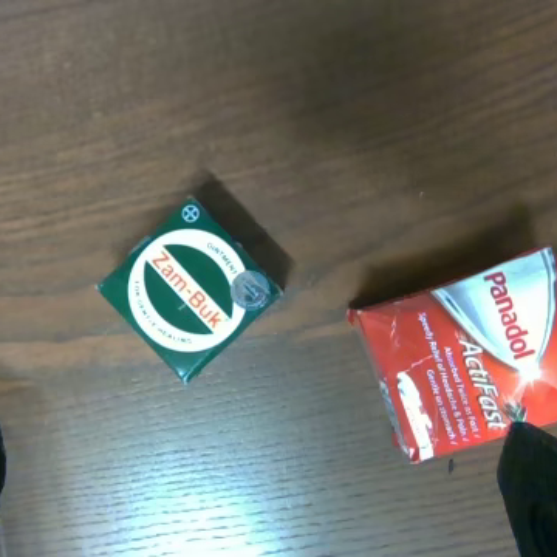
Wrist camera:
Swinging the camera left or right: which one points it more at the green Zam-Buk tin seen at (187, 288)? Return JSON.
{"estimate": "left"}

Would the green Zam-Buk tin seen at (187, 288) appear on the right or left if this photo were shown unmirrored? Return JSON.
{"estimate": "left"}

